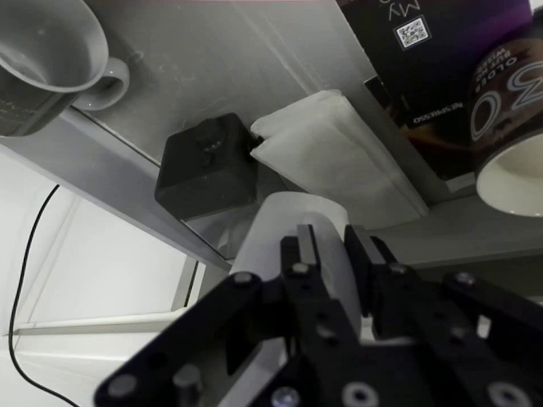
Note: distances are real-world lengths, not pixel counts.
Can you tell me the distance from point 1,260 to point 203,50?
2.700 feet

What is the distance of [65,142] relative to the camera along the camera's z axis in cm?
38.9

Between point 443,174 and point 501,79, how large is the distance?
0.496ft

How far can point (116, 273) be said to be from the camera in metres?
0.658

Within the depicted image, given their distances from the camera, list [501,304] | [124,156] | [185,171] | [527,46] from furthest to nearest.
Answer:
[124,156] → [185,171] → [527,46] → [501,304]

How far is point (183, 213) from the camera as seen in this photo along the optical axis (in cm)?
37.0

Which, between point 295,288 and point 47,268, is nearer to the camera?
point 295,288

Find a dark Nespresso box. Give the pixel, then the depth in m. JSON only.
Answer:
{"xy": [423, 84], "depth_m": 0.298}

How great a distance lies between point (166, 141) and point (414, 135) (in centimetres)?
25.0

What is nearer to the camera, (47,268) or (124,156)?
(124,156)

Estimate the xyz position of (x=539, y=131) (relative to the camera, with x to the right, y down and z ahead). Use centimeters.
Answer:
(13.8, -3.7, 20.7)

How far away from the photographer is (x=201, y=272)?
0.539m

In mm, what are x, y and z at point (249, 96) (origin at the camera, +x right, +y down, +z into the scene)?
(-20, -95, 342)

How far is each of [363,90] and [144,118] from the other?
21.6 cm

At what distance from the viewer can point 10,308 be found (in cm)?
85.3

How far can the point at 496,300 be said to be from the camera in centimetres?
11.4

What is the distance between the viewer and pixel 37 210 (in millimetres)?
919

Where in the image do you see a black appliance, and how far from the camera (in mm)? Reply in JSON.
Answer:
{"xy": [208, 169], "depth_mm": 329}

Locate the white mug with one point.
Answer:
[270,225]

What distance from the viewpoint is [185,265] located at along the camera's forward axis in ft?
1.756
